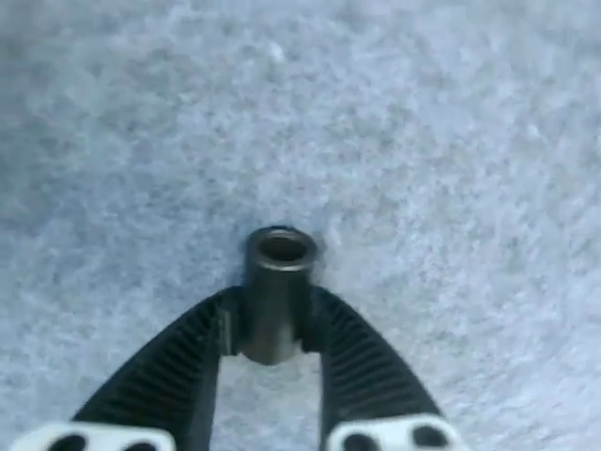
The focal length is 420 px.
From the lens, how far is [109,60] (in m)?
0.09

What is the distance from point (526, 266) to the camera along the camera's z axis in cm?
12.1

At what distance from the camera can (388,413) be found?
0.268 feet

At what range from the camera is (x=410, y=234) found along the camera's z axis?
114 mm

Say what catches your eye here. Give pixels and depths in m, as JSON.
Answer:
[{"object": "dark hollow sleeve", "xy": [278, 267], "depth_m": 0.103}]

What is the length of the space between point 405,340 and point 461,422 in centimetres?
5.2

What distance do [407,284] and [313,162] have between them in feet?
0.16

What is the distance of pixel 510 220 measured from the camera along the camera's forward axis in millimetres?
113

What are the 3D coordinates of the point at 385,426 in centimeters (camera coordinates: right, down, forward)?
(1.4, 3.7, 7.8)

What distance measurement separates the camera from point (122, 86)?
91mm

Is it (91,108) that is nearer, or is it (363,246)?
(91,108)

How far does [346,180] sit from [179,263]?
51 millimetres

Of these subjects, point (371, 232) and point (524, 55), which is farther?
point (371, 232)

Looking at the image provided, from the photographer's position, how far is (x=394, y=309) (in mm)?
129

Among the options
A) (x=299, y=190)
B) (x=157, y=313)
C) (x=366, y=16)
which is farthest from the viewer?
(x=157, y=313)

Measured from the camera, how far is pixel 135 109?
0.09 m

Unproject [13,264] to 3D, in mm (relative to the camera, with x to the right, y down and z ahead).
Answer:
(-81, 11, 116)

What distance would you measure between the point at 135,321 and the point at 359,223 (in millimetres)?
74
